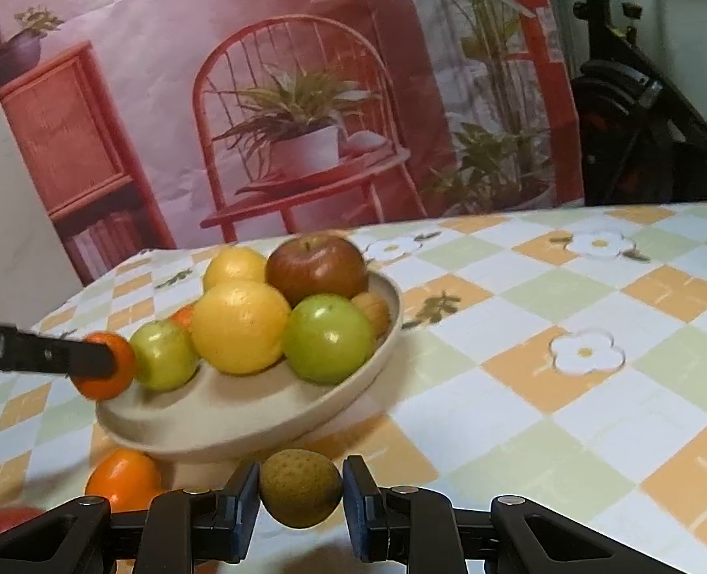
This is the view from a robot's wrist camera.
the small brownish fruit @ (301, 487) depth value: 13 cm
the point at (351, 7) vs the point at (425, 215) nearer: the point at (351, 7)
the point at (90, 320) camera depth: 49 cm
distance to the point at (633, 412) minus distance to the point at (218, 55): -66 cm
